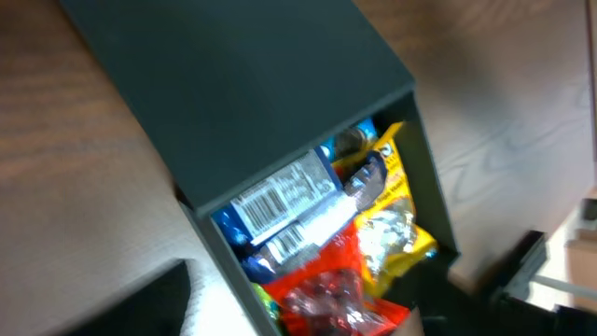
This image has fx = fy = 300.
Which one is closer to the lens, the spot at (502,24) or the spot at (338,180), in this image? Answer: I'd say the spot at (338,180).
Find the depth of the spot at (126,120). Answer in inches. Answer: Looks like 8.4 inches.
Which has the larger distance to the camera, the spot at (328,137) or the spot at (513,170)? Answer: That would be the spot at (513,170).
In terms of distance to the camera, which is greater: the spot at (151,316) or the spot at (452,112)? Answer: The spot at (452,112) is deeper.
